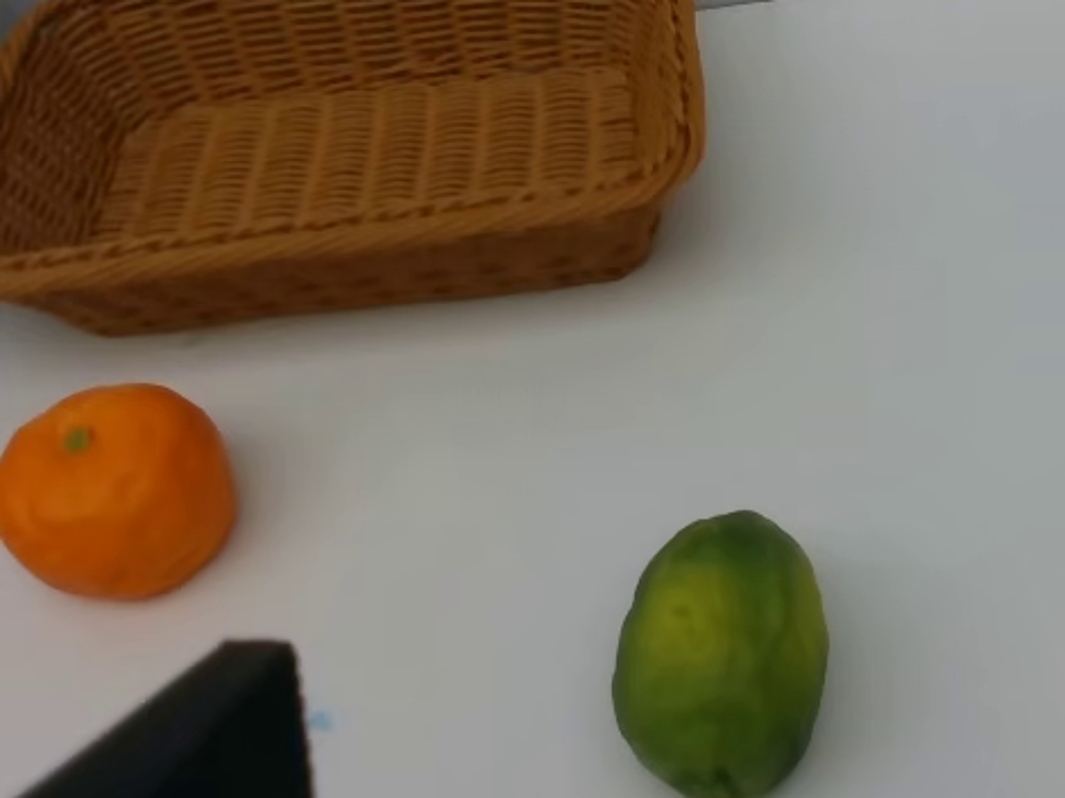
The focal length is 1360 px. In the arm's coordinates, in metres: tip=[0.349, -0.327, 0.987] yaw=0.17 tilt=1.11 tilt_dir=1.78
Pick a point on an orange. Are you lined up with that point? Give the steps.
Orange: at (118, 493)
Spot straight below the gripper: below the image
Gap right in the image ≈ -0.212 m
Gap up in the image ≈ 0.198 m
Image right, in the arm's axes = (cos(yaw), sin(yaw)) = (cos(0.17), sin(0.17)) = (0.986, 0.169)
Image up, in the arm's axes = (-sin(yaw), cos(yaw)) = (-0.169, 0.986)
Move = gap right · image right + gap up · image up = -0.212 · (0.986, 0.169) + 0.198 · (-0.169, 0.986) = (-0.242, 0.159) m
New position = tip + move = (0.349, -0.327) + (-0.242, 0.159) = (0.107, -0.168) m
Distance to move = √((-0.242)² + 0.159²) = 0.290 m
Lined up (within 0.02 m)? 0.290 ≥ 0.02, so no
